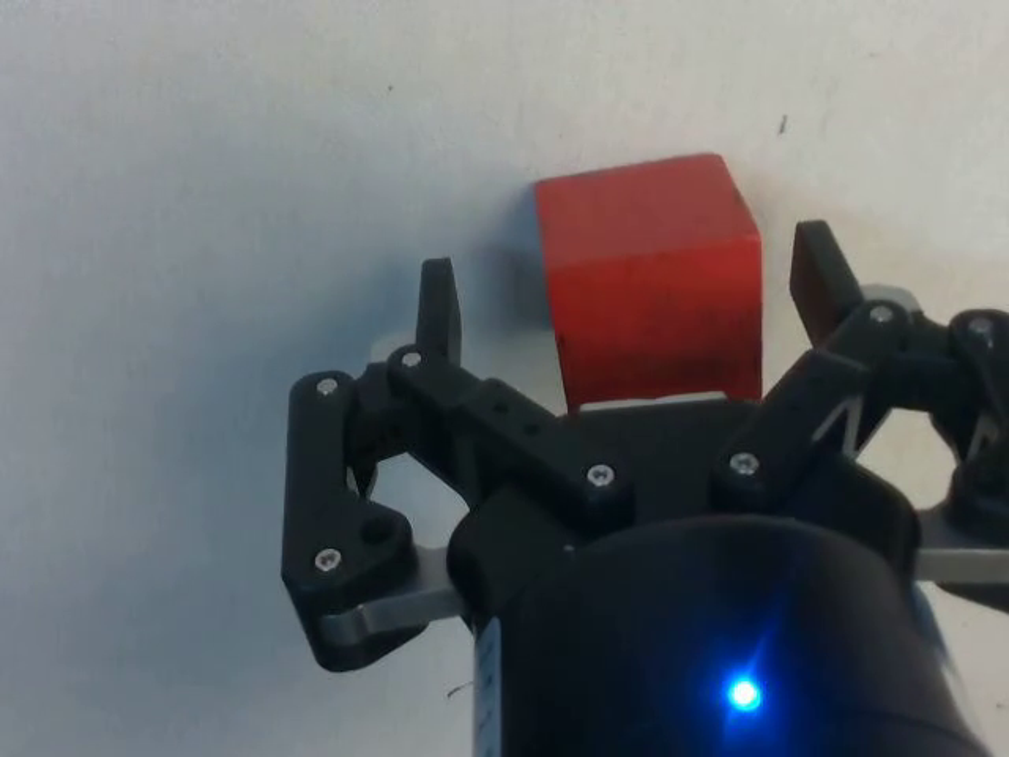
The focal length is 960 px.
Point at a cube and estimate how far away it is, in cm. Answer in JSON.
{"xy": [650, 281], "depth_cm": 21.8}
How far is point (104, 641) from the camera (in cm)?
37.1
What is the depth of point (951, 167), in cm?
26.7
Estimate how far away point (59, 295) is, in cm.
28.3
